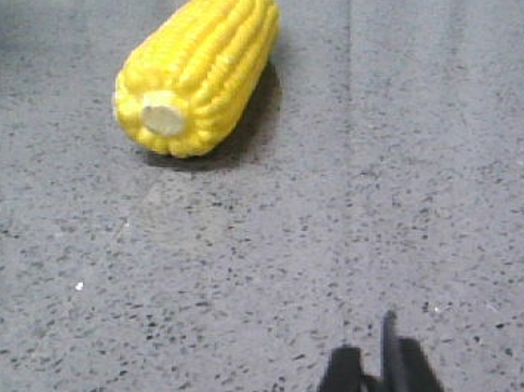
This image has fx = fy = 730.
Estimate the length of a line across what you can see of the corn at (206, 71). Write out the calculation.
Actual span ≈ 5.4 cm
Endpoints: (161, 26), (245, 109)
Span in pixels = √((245 - 161)² + (109 - 26)²) = 118 px
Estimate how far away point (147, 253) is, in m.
0.255
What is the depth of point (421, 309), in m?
0.233
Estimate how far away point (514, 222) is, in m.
0.277
